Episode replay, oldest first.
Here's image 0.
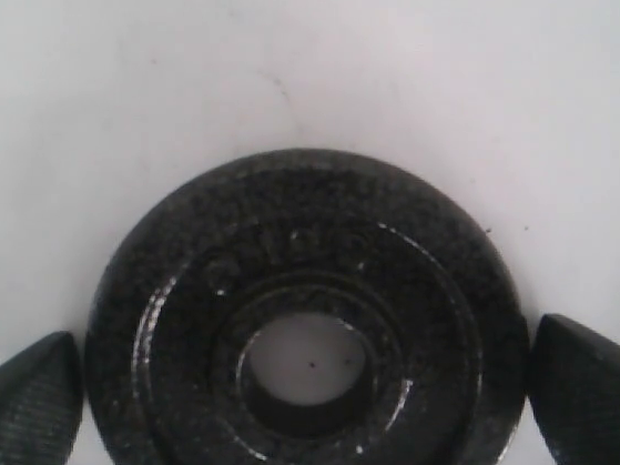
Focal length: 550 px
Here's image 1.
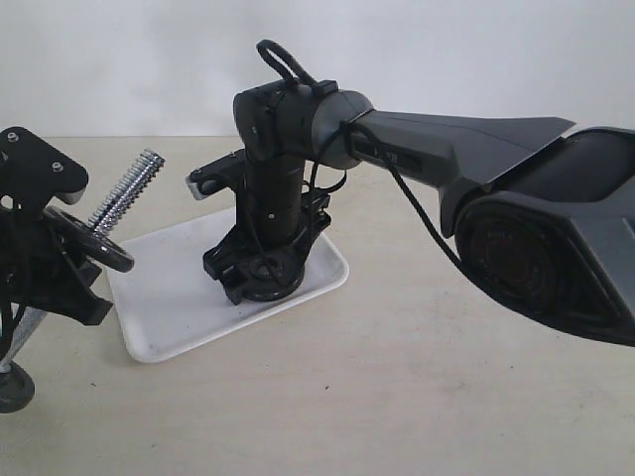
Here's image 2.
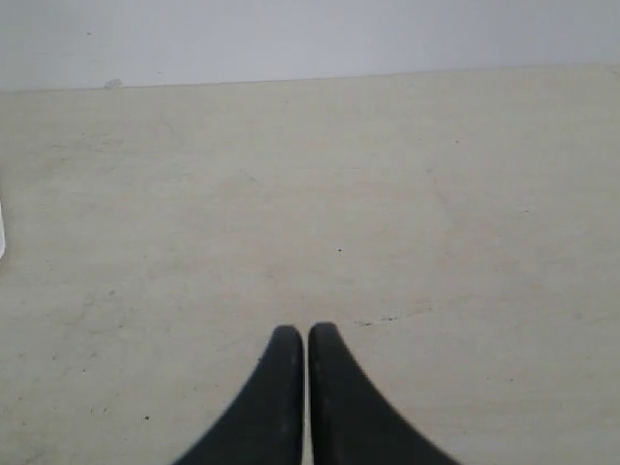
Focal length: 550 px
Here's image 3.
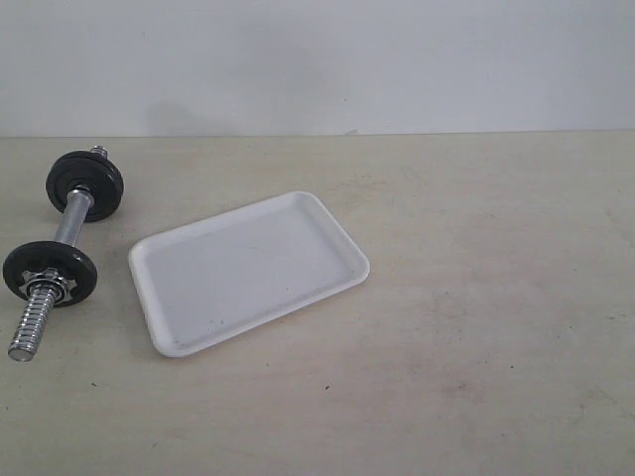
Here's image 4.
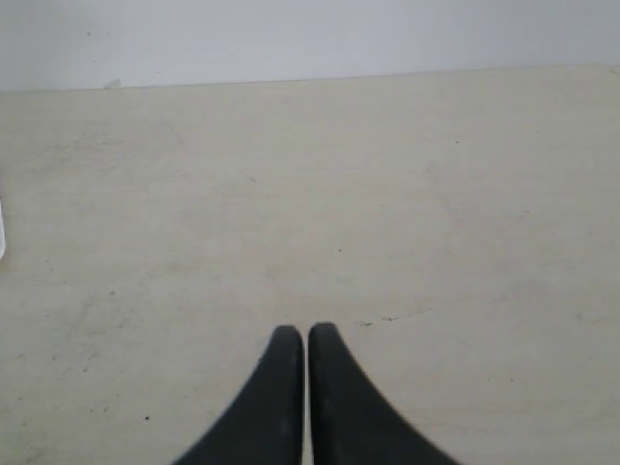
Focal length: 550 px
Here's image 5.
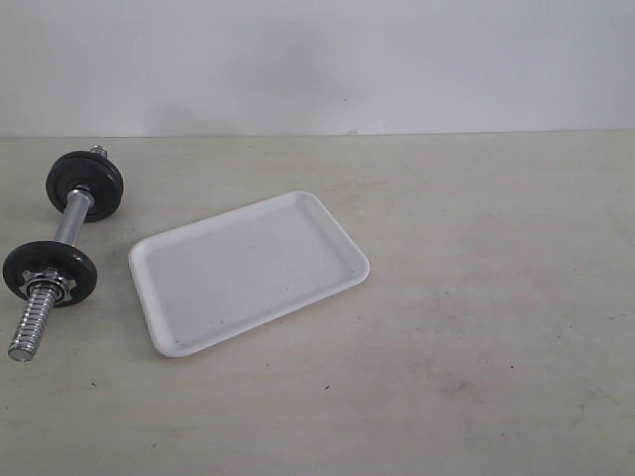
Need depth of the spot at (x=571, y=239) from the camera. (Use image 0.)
It's 11.1 centimetres away.

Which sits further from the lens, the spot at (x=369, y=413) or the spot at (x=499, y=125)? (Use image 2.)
The more distant is the spot at (x=499, y=125).

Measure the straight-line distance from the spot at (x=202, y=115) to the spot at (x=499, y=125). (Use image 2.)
Looks like 30.6 centimetres.

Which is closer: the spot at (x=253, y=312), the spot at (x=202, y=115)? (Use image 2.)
the spot at (x=253, y=312)

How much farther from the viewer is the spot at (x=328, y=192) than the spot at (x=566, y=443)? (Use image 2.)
It's 18.4 centimetres farther away.

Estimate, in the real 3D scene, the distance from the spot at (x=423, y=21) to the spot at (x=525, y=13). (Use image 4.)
Best guess: 11.0 centimetres.

